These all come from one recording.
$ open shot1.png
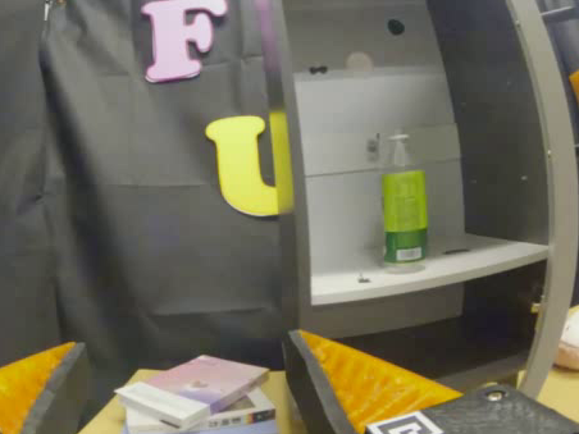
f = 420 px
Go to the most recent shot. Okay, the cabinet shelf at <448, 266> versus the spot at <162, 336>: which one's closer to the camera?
The cabinet shelf at <448, 266>
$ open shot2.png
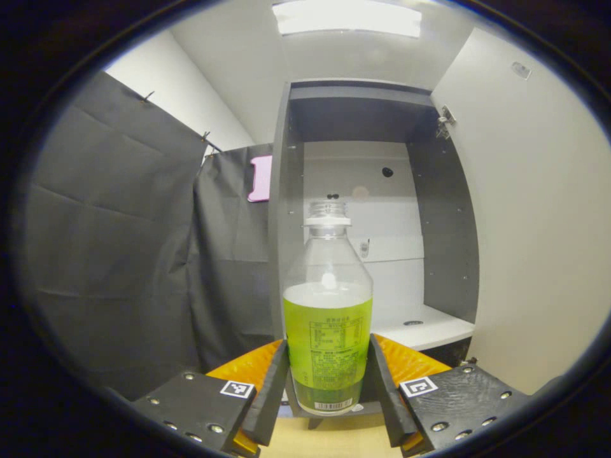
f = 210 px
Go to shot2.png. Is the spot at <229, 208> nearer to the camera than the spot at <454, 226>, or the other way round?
The spot at <454, 226>
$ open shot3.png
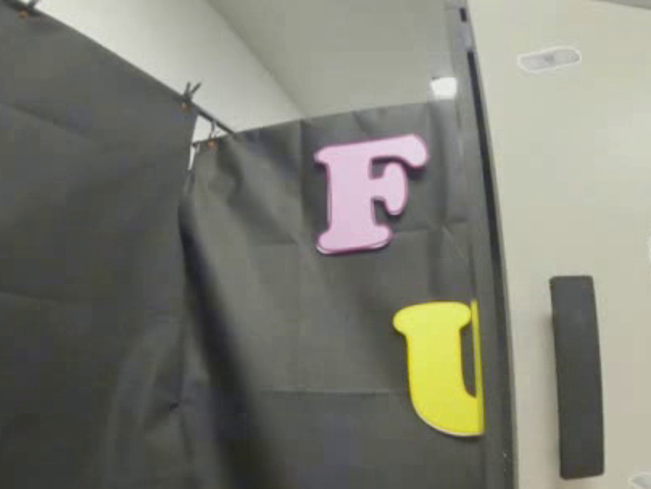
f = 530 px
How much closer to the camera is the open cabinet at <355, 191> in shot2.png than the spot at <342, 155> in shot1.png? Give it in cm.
16.9 centimeters
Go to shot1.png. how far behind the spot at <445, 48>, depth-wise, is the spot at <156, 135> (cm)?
37.0 centimeters
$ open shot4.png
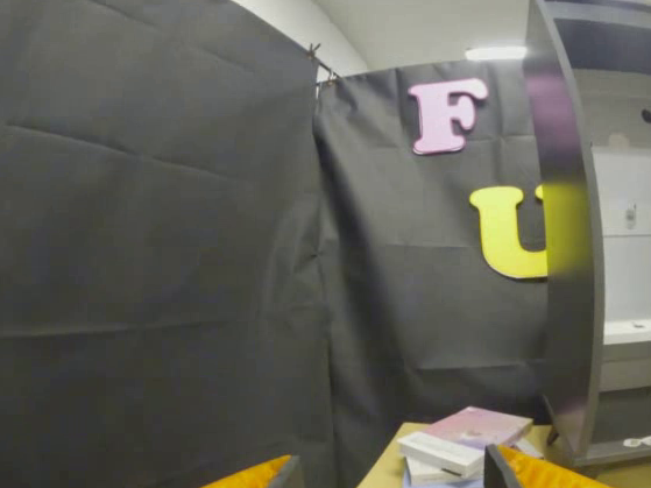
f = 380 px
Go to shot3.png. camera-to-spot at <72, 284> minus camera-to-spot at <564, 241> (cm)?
57.5 centimeters
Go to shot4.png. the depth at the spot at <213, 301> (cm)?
86.8 centimeters
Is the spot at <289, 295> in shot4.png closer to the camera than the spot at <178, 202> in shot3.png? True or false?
True
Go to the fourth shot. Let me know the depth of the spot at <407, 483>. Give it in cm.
51.7 centimeters
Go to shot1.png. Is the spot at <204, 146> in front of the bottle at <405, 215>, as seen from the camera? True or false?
False
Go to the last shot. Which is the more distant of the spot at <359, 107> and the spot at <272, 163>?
The spot at <359, 107>
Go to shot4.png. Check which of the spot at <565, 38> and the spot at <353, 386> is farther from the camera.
The spot at <353, 386>
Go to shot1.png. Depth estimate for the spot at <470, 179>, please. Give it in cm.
78.9 centimeters
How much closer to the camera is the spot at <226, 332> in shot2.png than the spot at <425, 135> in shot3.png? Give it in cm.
49.7 centimeters
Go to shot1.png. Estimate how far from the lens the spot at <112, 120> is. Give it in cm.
112.4 centimeters
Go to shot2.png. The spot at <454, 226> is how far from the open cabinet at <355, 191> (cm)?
33.2 centimeters
